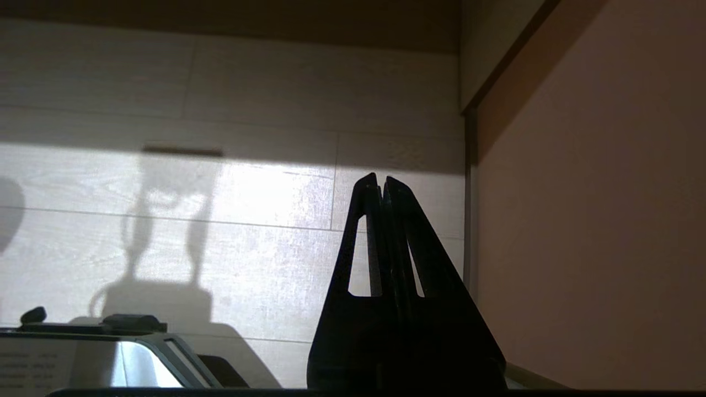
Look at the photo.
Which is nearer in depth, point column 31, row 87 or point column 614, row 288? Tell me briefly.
Closer: point column 614, row 288
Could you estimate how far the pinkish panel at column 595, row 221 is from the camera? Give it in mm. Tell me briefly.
Around 341 millimeters.
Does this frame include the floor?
yes
